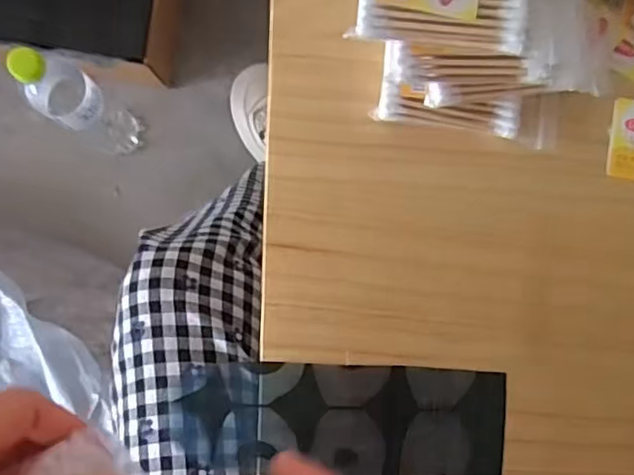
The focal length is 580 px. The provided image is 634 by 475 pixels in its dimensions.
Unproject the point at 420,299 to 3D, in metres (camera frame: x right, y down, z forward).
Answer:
(0.056, 0.034, 0.301)

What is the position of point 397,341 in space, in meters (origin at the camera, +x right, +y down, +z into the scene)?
(0.044, 0.056, 0.300)

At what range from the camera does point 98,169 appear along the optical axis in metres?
0.94

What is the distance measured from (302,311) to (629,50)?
226mm

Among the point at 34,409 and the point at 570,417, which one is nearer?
the point at 34,409

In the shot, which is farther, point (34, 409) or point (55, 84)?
point (55, 84)

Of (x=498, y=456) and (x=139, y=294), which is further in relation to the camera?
(x=139, y=294)

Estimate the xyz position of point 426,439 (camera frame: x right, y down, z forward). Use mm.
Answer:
(59, 108, 292)

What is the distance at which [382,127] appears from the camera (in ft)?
1.00

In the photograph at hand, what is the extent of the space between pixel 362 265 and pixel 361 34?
0.356 ft

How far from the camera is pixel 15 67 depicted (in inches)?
25.53

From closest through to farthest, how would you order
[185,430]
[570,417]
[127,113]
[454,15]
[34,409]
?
[34,409]
[454,15]
[570,417]
[185,430]
[127,113]

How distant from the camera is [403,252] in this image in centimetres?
30.3

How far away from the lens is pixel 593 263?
0.30 metres

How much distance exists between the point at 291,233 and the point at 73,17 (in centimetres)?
61.5

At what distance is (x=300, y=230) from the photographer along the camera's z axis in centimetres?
30.8

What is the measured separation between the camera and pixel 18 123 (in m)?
0.91

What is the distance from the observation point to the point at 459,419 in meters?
0.29

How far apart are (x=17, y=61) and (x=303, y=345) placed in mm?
491

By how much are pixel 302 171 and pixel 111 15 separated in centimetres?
59.7

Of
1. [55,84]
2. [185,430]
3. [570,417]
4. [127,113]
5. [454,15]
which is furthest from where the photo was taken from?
[127,113]

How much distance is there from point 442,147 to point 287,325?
0.12 meters

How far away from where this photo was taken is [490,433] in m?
0.29
